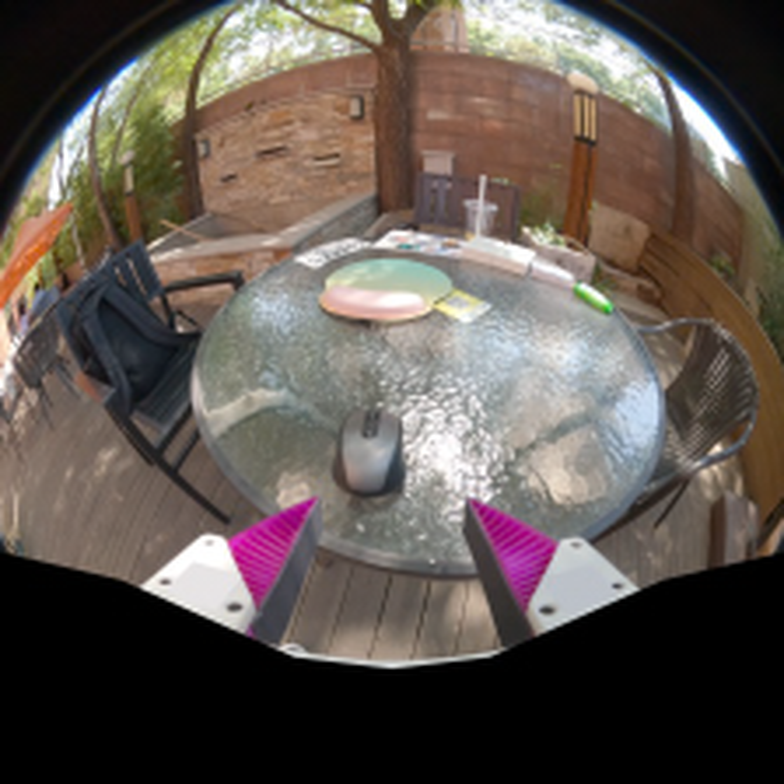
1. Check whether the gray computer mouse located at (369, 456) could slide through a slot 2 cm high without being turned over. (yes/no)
no
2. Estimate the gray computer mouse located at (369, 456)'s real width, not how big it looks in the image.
5.5 cm
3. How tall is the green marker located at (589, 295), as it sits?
1.7 cm
